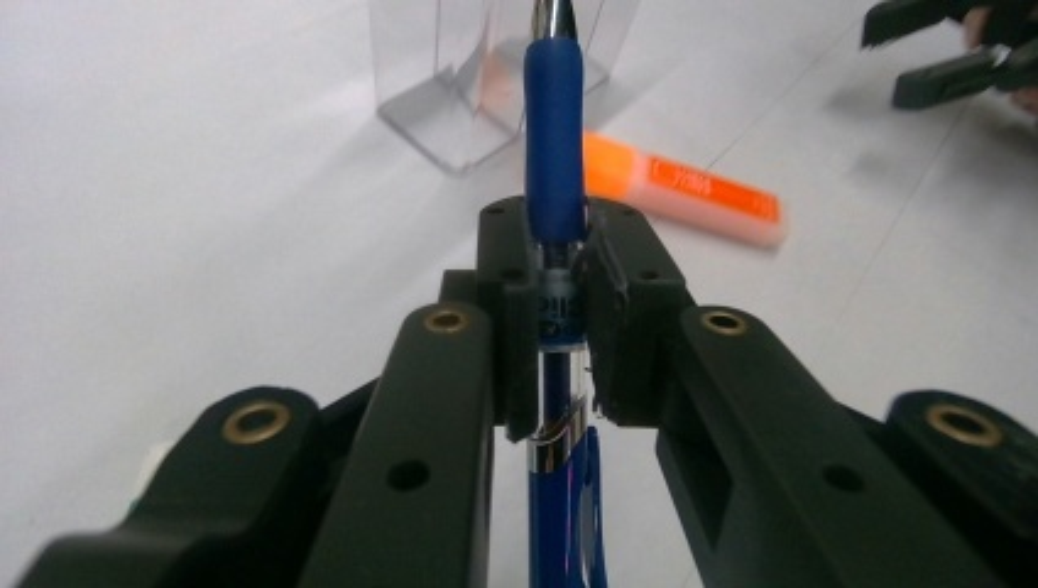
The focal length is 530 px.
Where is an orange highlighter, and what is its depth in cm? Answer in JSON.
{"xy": [679, 189], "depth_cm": 24.0}
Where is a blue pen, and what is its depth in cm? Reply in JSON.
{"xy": [554, 158], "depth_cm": 9.6}
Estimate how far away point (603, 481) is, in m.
0.184
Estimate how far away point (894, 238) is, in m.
0.278
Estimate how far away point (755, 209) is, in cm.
24.4
